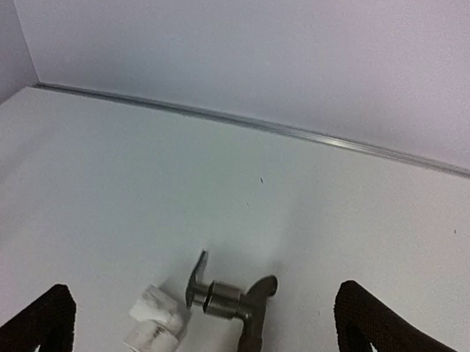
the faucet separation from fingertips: 16.8 centimeters.
